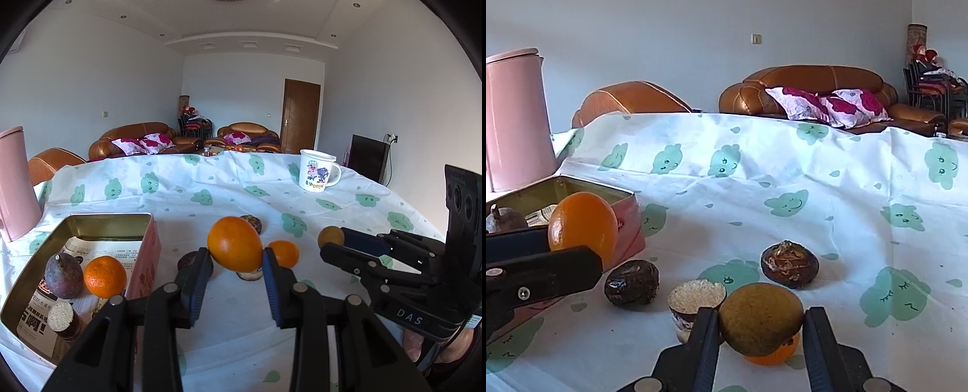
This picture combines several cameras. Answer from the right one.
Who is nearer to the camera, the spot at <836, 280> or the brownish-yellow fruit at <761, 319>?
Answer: The brownish-yellow fruit at <761, 319> is in front.
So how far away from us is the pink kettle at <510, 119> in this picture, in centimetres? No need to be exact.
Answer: Roughly 48 centimetres from the viewpoint.
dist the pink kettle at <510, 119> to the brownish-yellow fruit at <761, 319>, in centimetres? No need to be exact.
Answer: Around 53 centimetres.
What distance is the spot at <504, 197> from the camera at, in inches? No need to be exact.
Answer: The depth is 13 inches.
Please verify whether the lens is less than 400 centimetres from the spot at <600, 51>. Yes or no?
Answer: yes
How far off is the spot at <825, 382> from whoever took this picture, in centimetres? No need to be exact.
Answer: 8 centimetres or so.
